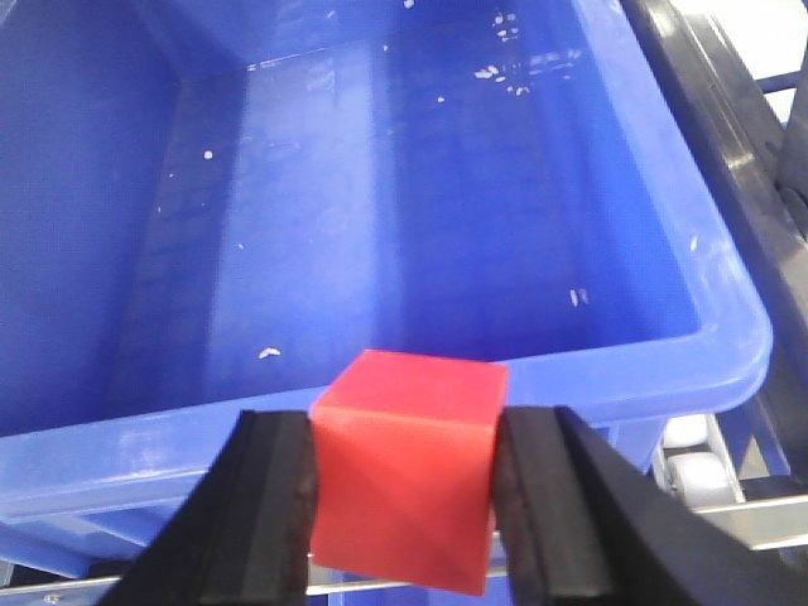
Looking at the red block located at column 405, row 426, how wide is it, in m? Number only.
0.029
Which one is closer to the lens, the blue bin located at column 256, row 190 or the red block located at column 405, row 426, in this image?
red block
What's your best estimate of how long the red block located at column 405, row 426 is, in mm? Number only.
44
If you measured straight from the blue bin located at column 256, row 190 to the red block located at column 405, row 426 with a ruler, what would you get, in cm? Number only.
41.6
